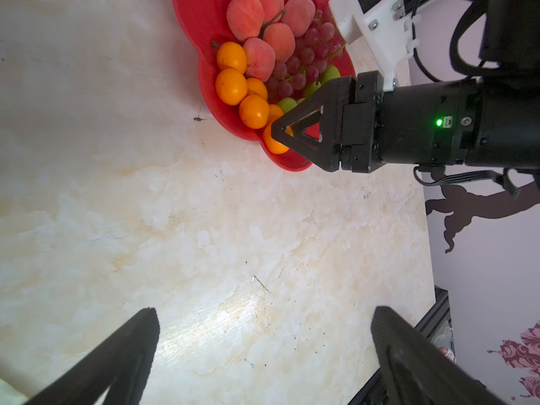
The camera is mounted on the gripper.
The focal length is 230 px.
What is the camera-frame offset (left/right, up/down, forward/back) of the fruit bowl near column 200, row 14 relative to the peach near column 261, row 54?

Left by 2.3 inches, then up by 0.9 inches, then back by 1.0 inches

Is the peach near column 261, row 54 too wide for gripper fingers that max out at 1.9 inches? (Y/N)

N

